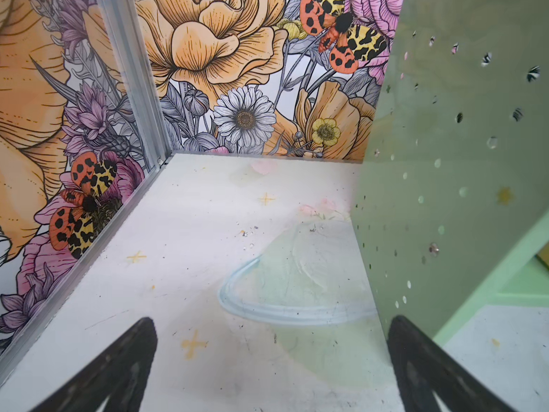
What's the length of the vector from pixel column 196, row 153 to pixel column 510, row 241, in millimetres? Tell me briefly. Pixel column 196, row 153 and pixel column 510, row 241 are 538 millimetres apart.
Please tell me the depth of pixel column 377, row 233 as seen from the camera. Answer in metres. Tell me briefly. The estimated depth of pixel column 377, row 233 from the camera is 0.261 metres.
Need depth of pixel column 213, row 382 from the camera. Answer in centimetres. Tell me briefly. Pixel column 213, row 382 has a depth from the camera of 21.4 centimetres.
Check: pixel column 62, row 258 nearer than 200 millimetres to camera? Nope
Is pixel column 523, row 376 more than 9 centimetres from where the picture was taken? Yep
